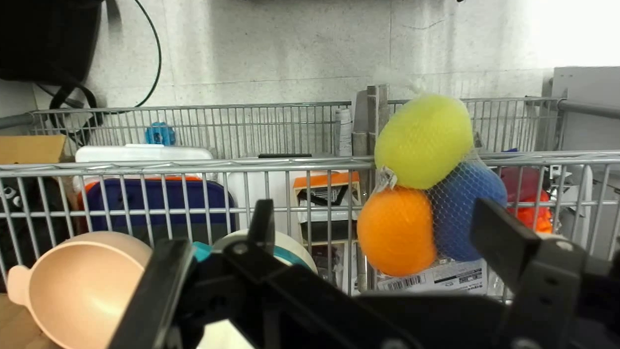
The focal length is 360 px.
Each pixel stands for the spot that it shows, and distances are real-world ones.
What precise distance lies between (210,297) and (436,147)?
0.718ft

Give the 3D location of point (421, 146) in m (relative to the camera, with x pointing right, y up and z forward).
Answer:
(0.086, 0.021, 0.280)

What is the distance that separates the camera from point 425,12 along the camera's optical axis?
3.109 ft

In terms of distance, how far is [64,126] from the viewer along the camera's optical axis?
1.033 m

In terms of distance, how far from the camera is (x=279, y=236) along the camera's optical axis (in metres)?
0.348

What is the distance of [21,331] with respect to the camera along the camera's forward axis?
31.6cm

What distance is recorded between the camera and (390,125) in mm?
295

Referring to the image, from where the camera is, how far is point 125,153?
2.538 ft

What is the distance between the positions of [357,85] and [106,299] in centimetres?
81.0

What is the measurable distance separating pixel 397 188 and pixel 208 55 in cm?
84.8

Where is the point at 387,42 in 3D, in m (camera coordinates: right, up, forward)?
(0.208, 0.352, 0.971)

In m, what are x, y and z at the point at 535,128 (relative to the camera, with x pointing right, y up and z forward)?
(0.592, 0.122, 0.957)

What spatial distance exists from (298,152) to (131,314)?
36.61 inches

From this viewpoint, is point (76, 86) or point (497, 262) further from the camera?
point (76, 86)

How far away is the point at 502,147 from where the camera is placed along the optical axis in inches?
38.52

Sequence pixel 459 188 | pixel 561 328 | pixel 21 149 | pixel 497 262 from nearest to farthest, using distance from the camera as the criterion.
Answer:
pixel 561 328 → pixel 497 262 → pixel 459 188 → pixel 21 149

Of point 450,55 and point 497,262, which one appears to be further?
point 450,55

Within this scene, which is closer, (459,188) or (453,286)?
(459,188)

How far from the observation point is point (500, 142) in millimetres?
970

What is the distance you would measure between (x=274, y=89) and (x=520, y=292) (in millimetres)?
977

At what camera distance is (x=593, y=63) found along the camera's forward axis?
959mm

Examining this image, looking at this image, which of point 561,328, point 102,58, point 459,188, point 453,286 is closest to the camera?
point 561,328

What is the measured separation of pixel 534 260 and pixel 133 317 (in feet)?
0.348
